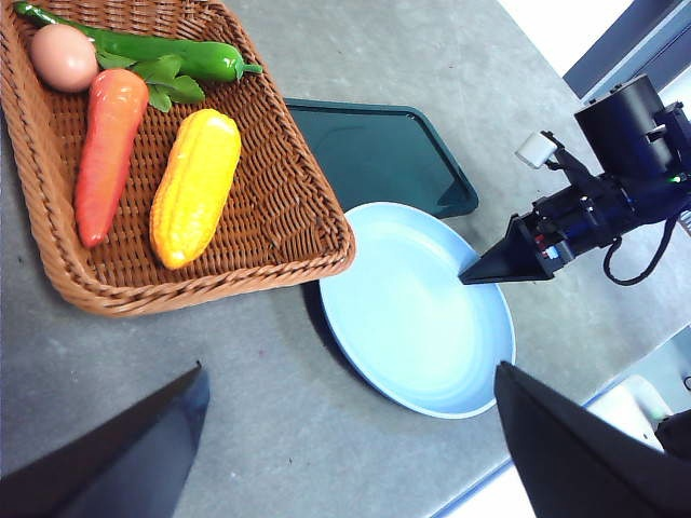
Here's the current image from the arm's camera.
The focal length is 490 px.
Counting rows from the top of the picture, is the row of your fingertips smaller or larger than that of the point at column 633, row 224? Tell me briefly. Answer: The row number is larger for the fingertips.
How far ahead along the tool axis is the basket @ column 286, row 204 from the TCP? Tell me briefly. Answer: Around 27.5 cm forward.
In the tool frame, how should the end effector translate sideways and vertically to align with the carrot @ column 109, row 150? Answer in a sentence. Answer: It's 16.2 cm left and 2.5 cm up in the gripper's frame.
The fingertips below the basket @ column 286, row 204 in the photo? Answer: Yes.
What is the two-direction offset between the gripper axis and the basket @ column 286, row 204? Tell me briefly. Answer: You'd move 5.5 cm left and 2.4 cm down.
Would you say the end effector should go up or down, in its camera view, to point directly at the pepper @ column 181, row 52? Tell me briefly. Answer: Camera frame says up.
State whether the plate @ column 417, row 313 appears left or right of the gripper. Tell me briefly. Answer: That's right.
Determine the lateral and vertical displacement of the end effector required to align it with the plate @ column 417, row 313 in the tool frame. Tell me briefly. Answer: Move 5.6 cm right and 12.9 cm down.
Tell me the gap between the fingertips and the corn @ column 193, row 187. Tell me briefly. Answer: Estimated at 24.2 cm.
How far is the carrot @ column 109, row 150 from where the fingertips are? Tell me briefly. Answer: I estimate 27.8 cm.
